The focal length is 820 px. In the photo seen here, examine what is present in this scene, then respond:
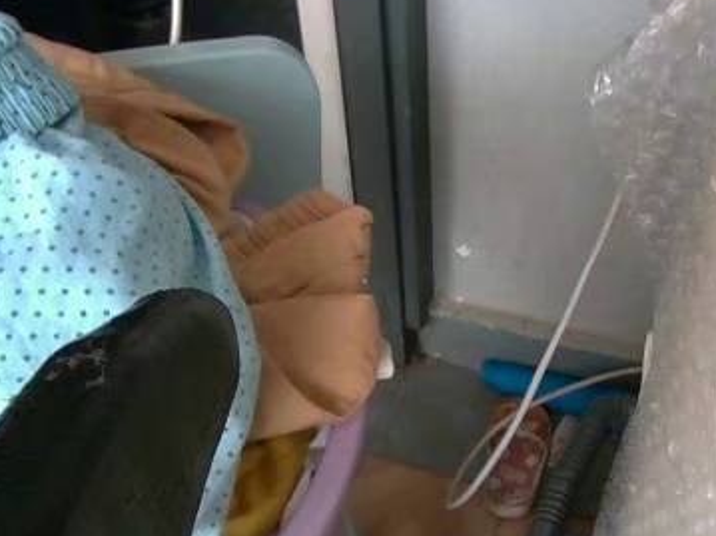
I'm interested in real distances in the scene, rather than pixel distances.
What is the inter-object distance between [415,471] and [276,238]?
2.022 feet

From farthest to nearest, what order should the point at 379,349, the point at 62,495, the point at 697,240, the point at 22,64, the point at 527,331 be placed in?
the point at 527,331, the point at 379,349, the point at 22,64, the point at 697,240, the point at 62,495

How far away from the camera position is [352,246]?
15.18 inches

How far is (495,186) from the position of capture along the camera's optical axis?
0.907 metres

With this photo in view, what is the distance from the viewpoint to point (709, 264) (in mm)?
242

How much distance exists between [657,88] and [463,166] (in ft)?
2.247

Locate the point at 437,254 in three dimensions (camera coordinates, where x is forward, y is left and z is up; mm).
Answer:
(1005, -101, 17)

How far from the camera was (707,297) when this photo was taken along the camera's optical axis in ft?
0.811

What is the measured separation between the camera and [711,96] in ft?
0.722

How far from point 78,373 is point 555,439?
0.953m

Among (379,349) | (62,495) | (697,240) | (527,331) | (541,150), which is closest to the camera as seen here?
(62,495)

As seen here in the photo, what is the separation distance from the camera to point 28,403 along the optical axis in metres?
0.072

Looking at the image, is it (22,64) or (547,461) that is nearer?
(22,64)

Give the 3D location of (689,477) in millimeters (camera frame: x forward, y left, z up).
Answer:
(281, -120, -76)

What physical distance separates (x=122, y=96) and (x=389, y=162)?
19.33 inches

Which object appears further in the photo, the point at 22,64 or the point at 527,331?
the point at 527,331

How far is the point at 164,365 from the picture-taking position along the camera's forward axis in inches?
3.33

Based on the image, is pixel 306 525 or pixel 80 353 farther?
pixel 306 525

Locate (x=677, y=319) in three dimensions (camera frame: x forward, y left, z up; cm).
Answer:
(26.9, -11.0, -1.8)

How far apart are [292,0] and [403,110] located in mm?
220

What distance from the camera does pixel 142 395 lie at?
0.253 ft

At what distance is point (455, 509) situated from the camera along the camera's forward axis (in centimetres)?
91.5

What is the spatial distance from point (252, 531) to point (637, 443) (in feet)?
0.520
